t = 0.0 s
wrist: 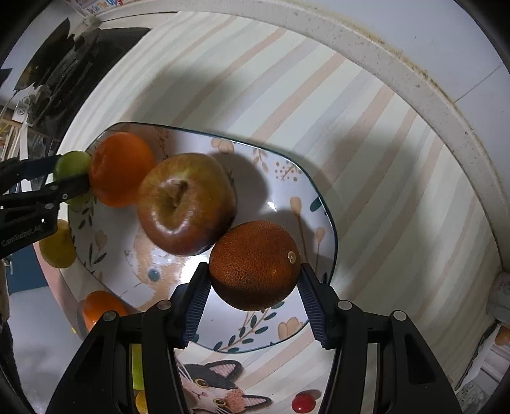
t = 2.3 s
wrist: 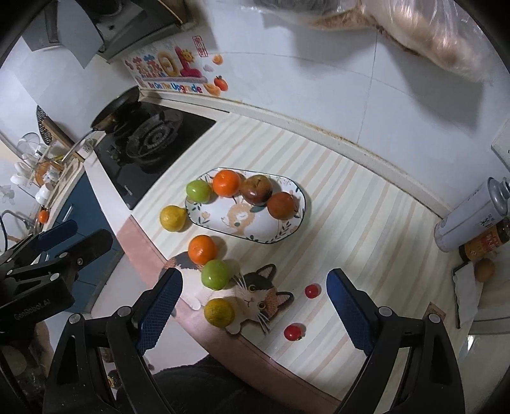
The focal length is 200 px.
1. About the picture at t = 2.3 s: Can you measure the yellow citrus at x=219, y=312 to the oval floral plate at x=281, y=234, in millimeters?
about 190 millimeters
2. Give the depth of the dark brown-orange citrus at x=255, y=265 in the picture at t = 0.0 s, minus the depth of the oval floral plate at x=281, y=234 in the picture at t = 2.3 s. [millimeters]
-296 millimeters
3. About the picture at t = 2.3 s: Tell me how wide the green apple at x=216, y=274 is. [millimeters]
about 57 millimeters
